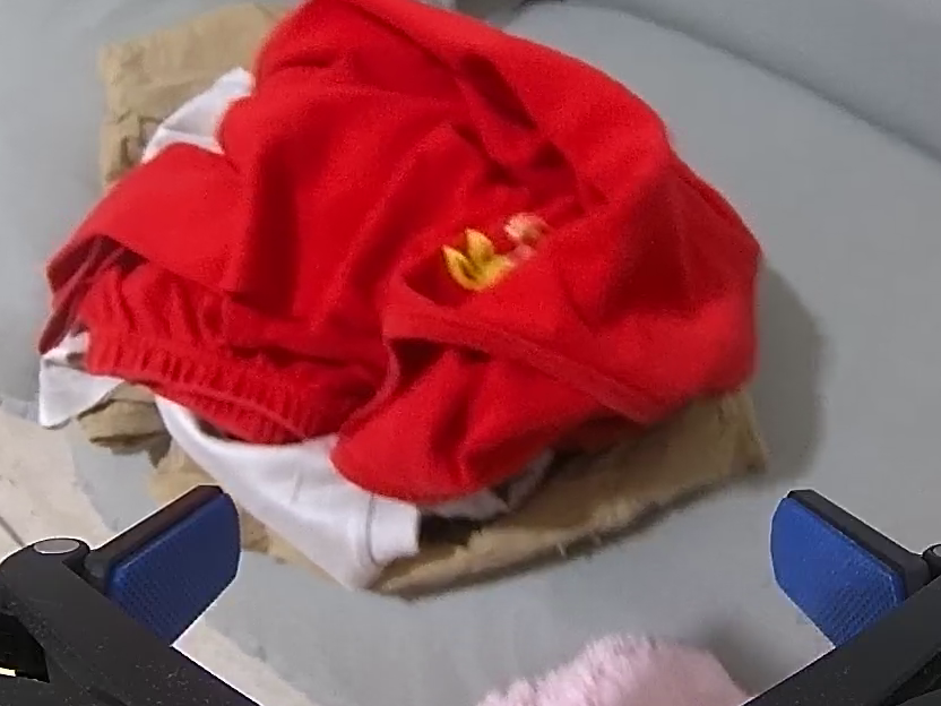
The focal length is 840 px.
Query: Is the breadth of the red garment located at (277, 284) smaller than 0.1 m?
Result: nope
Query: Please report the distance between the lens and the pink fluffy fabric located at (630, 678). Use m.
Result: ~0.330 m
